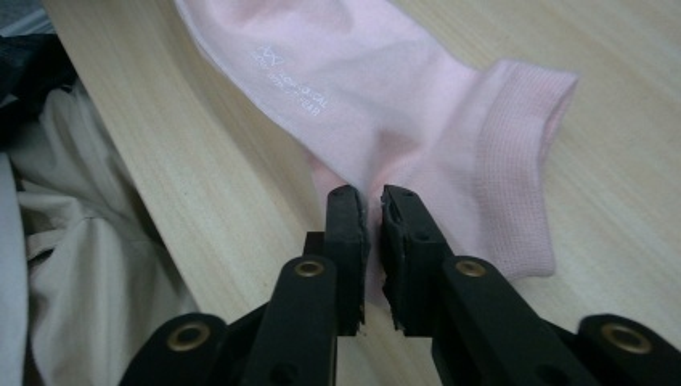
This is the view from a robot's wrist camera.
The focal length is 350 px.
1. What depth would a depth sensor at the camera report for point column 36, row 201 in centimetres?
Around 17.1 centimetres
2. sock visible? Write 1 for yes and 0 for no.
1
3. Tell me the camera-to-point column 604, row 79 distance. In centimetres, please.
Around 13.8 centimetres
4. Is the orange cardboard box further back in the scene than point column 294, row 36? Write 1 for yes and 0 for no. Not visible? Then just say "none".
none
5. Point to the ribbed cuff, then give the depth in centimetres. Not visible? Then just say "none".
column 522, row 161, 10.6 centimetres
